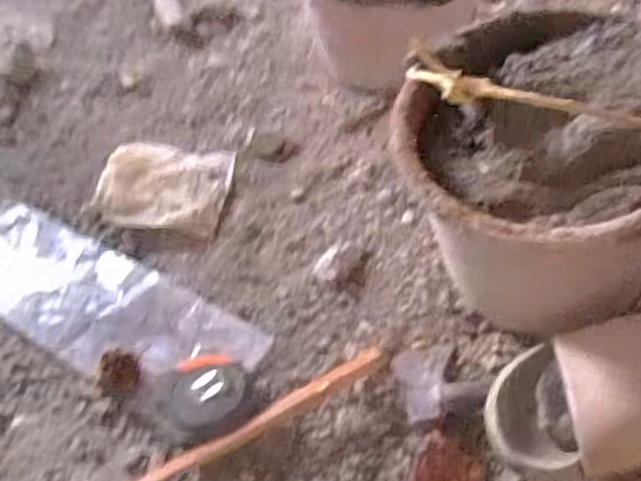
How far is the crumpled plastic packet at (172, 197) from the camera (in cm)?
74.6
